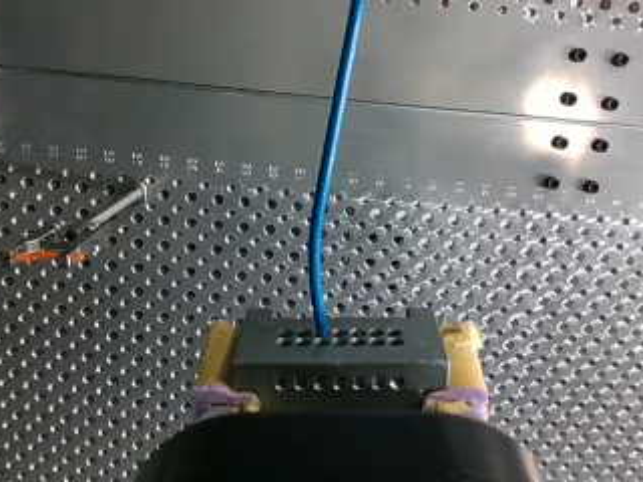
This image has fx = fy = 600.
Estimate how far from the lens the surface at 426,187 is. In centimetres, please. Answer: 45.7 cm
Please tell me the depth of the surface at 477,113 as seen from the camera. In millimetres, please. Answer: 441 mm
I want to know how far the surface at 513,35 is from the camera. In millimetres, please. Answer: 425 mm
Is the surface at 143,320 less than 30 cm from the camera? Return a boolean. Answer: false
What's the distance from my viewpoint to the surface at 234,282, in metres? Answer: 0.481 m
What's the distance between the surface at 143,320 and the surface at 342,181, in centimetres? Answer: 19.6 cm
